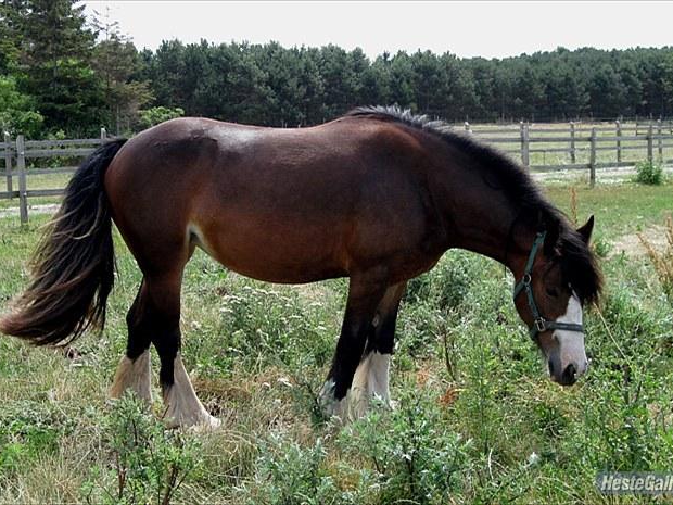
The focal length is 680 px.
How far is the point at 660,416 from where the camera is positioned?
123 inches

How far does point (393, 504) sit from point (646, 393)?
122cm

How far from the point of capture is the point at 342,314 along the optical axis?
5500 mm

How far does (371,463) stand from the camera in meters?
3.10

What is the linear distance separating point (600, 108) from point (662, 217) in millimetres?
65730

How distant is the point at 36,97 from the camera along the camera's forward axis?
32.1m

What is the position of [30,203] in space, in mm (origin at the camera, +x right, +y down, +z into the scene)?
(-7183, -1148, 15988)

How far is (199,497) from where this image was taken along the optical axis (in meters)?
2.97

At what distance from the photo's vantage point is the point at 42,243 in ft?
13.3

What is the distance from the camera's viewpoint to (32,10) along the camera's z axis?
110ft

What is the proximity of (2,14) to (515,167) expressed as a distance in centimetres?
4518

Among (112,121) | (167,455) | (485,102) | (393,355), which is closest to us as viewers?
(167,455)

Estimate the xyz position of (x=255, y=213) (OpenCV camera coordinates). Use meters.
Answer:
(-0.45, -0.22, 3.81)

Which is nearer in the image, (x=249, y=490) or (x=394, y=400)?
(x=249, y=490)

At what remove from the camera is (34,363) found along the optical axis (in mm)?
4570

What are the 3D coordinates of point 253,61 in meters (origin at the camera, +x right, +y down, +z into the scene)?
(-5.50, -12.66, 45.04)

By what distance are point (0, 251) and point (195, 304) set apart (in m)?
4.98

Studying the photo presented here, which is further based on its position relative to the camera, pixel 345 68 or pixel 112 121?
pixel 345 68

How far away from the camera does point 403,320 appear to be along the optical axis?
208 inches

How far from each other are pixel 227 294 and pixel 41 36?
31.5 m

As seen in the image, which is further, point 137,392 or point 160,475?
point 137,392

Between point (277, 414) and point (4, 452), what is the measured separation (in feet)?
4.59

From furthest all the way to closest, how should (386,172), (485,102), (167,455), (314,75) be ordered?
1. (485,102)
2. (314,75)
3. (386,172)
4. (167,455)
